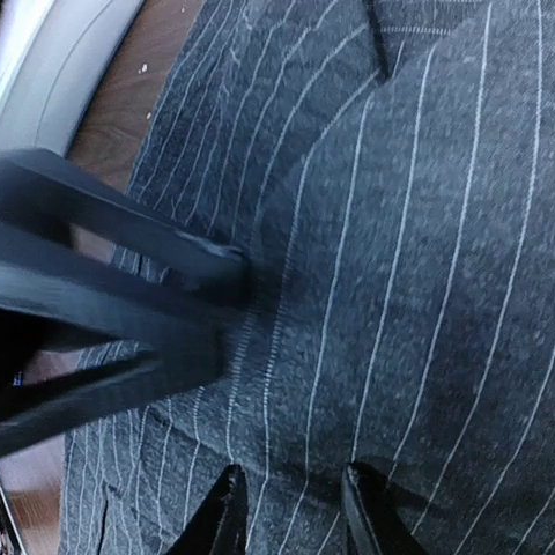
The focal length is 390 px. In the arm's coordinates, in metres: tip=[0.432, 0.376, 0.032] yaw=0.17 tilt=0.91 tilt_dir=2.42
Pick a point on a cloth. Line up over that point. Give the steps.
Cloth: at (424, 168)
Going straight down, the gripper lands at: (315, 477)
Offset right in the picture ~ 0.041 m
Offset up in the picture ~ 0.075 m
Picture right, in the arm's axes = (cos(yaw), sin(yaw)) = (cos(0.17), sin(0.17)) = (0.986, 0.169)
Picture up, in the arm's axes = (-sin(yaw), cos(yaw)) = (-0.169, 0.986)
Move = offset right * picture right + offset up * picture up = 0.041 * (0.986, 0.169) + 0.075 * (-0.169, 0.986) = (0.028, 0.081) m
New position = tip + move = (0.432, 0.376) + (0.028, 0.081) = (0.460, 0.457) m
Length of the move = sqrt(0.028**2 + 0.081**2) = 0.086 m
Lined up before moving (within 0.02 m)? 0.086 >= 0.02, so no
